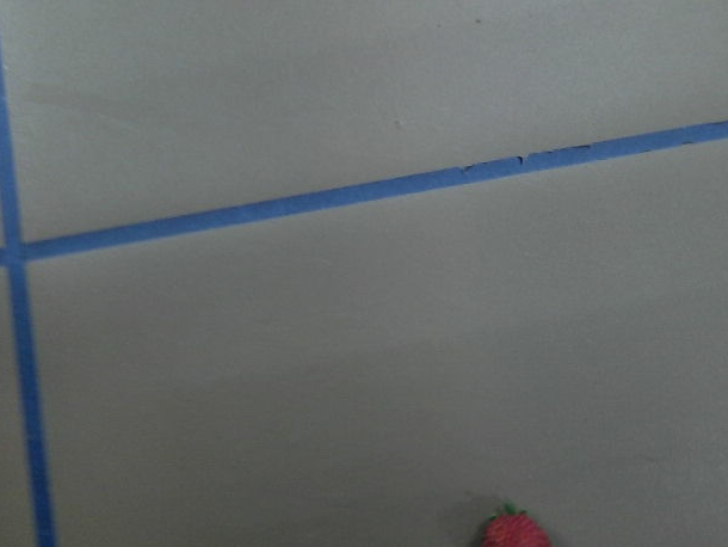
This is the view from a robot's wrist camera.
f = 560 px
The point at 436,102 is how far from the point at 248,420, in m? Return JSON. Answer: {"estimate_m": 0.190}
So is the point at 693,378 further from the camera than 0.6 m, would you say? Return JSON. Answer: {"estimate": false}
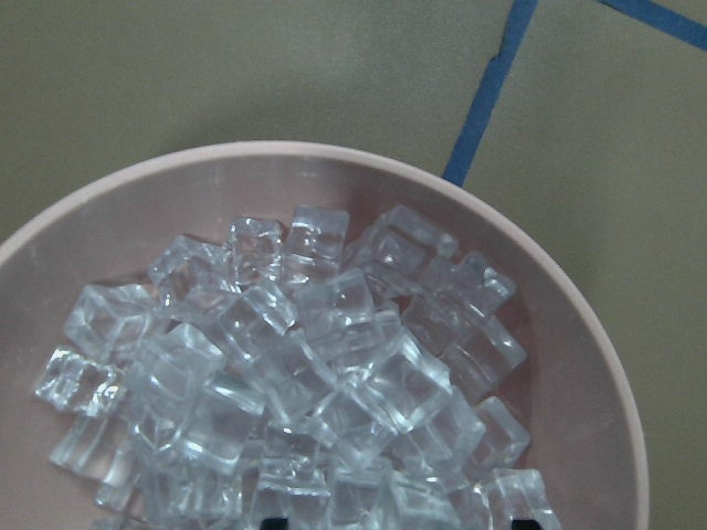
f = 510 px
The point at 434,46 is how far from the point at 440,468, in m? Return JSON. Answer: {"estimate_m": 0.172}
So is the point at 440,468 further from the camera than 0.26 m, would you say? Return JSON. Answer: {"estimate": false}
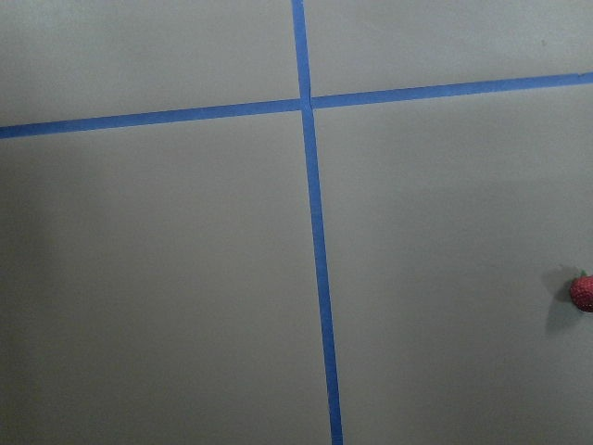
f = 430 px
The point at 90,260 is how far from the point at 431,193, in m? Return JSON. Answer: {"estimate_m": 0.296}
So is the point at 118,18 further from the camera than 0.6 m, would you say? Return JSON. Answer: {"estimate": false}
